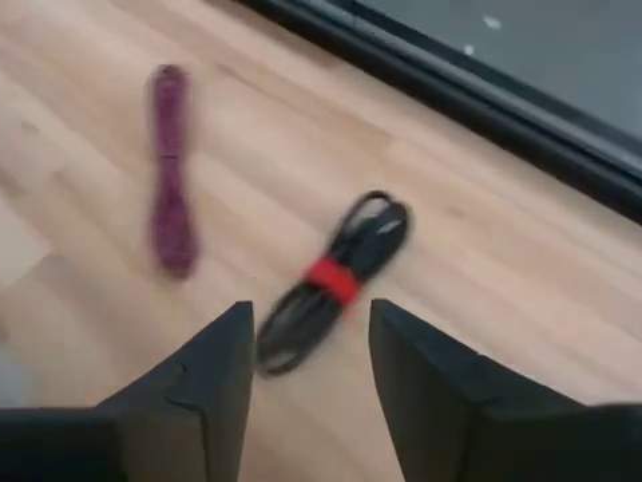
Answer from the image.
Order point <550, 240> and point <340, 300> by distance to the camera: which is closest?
Point <340, 300> is nearer the lens.
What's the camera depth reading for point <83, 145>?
I'd estimate 305 millimetres.
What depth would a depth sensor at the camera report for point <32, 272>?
Estimated at 260 millimetres.
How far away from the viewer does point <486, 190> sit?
Point <486, 190> sits about 302 millimetres away.
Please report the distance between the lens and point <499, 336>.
Maybe 258 millimetres.
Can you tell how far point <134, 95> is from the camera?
328 millimetres from the camera.
